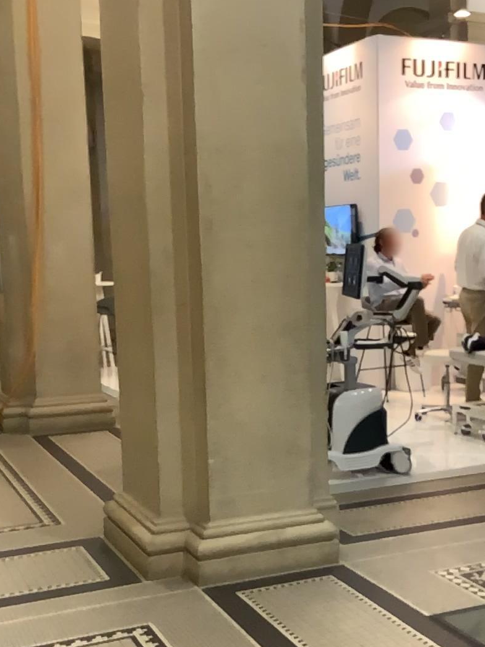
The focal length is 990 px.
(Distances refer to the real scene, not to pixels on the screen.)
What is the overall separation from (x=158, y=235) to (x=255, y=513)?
1369 mm

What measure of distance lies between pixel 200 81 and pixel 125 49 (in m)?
0.53

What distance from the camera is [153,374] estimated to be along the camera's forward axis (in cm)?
478

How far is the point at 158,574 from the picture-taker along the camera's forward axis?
179 inches

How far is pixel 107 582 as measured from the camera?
448 cm

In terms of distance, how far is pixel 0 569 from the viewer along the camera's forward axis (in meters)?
4.68

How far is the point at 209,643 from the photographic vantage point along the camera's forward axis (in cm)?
376

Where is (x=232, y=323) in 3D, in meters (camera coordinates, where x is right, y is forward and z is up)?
(-0.04, 4.53, 0.00)

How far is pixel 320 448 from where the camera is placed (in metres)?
4.77

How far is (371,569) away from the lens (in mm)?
4507

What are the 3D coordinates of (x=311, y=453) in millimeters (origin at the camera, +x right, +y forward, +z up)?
(330, 4728, -622)

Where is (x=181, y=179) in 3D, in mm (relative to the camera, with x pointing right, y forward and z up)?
(-262, 4423, 625)

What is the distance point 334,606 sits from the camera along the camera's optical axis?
161 inches

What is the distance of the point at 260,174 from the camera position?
178 inches
